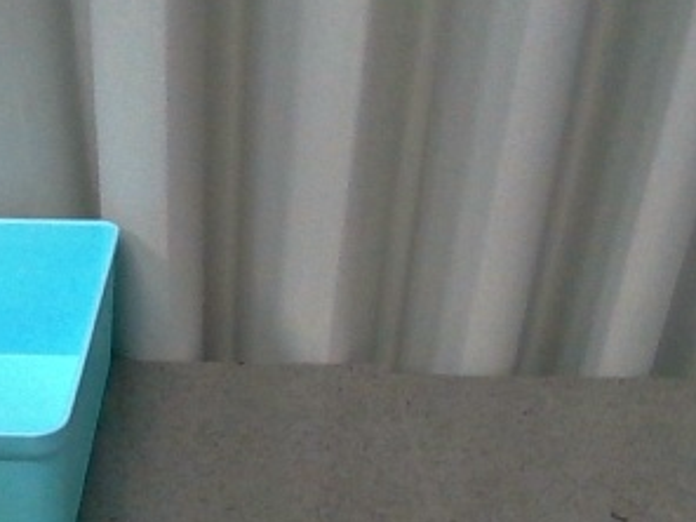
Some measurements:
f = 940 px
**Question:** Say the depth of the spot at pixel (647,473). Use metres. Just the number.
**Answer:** 0.575

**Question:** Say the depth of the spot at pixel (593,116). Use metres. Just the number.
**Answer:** 0.636

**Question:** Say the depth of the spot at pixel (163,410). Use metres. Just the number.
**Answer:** 0.582

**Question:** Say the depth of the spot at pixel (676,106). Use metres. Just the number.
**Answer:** 0.610

